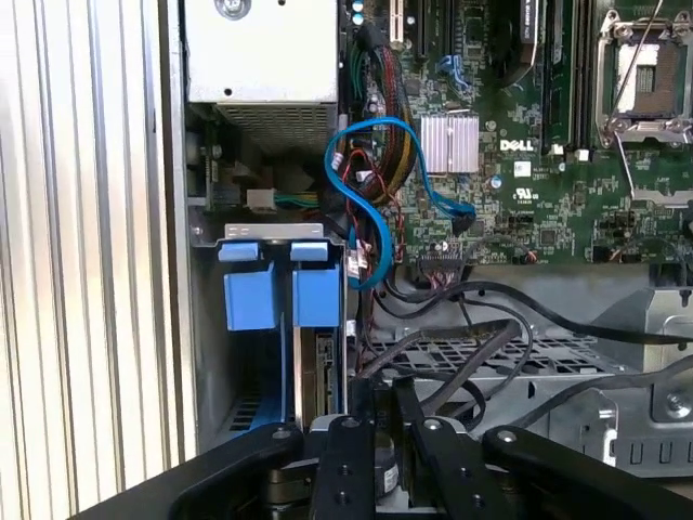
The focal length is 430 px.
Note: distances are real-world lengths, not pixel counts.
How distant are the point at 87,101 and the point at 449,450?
1.197 ft

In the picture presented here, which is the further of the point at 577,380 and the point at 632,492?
the point at 577,380

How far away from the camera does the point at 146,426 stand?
1.143 ft

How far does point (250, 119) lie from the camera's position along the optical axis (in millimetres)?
205

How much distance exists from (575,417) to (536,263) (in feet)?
0.454

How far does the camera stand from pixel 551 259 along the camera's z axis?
34.3cm

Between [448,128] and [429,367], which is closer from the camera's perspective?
[429,367]

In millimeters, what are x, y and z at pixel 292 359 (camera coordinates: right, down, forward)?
(-28, 49, 227)

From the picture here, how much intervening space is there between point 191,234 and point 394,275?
7.38 inches

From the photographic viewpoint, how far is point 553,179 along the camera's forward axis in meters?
0.336

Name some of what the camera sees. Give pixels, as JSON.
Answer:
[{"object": "black wire", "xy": [457, 333]}]

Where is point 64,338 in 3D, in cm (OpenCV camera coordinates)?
(-22.5, 5.8, 33.9)

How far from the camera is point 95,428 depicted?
13.60 inches

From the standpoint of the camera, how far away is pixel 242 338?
29.2 centimetres

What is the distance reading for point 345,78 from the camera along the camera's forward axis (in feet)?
0.943

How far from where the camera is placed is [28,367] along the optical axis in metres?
0.339

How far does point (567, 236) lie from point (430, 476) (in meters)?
0.306

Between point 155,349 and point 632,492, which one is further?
point 155,349
